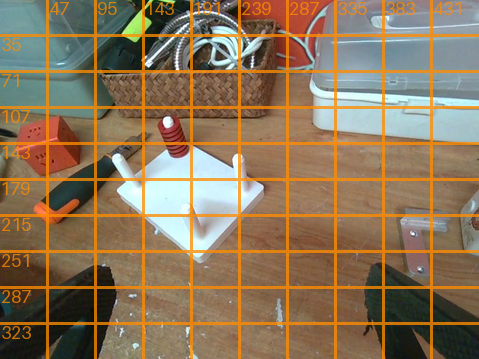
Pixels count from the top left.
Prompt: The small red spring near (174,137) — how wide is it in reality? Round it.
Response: 1 inch

